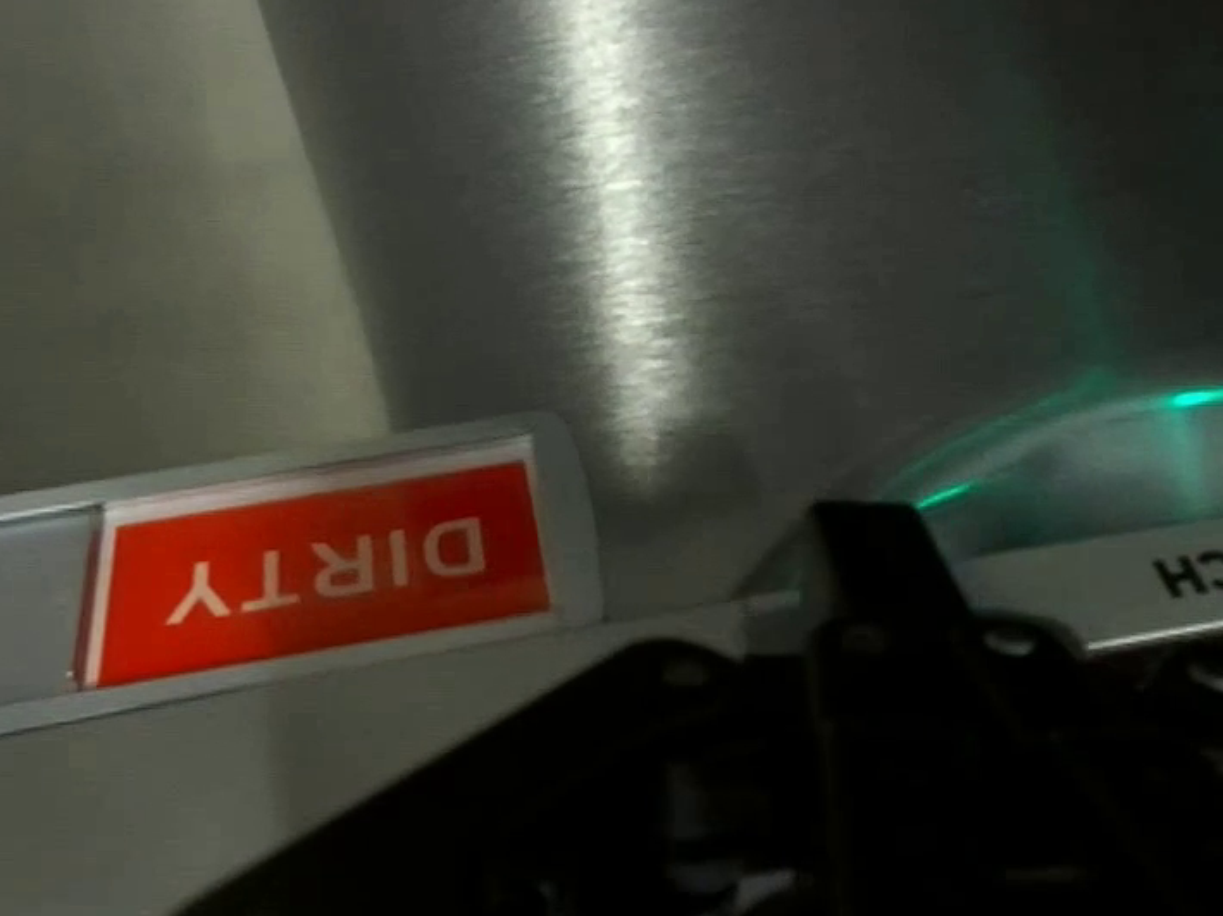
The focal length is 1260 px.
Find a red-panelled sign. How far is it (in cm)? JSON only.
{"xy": [248, 582], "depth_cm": 21.9}
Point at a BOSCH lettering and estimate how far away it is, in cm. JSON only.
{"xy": [1198, 574], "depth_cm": 20.1}
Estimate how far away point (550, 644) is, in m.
0.200
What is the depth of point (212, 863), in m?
0.180
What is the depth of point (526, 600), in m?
0.214
